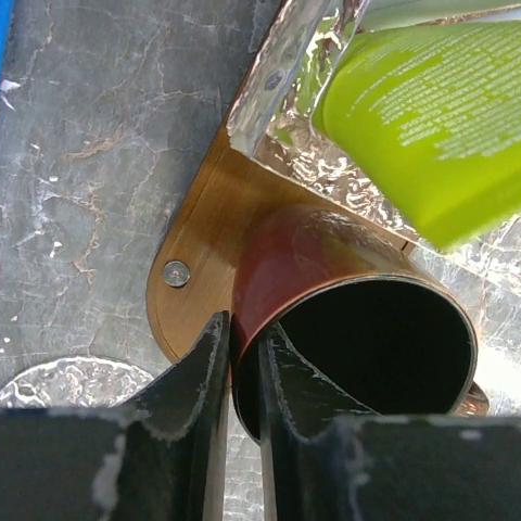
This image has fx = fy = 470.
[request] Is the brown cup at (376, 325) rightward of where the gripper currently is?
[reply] yes
